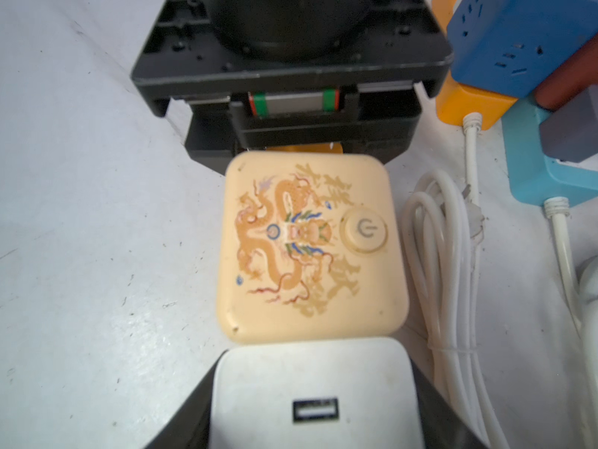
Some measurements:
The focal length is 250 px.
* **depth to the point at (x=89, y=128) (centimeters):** 19.1
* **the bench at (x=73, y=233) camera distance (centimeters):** 16.7
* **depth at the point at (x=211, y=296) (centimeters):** 15.8
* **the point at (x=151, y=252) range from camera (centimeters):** 16.5
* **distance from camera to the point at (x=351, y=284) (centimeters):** 7.2
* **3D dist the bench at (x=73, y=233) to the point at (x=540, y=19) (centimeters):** 30.2
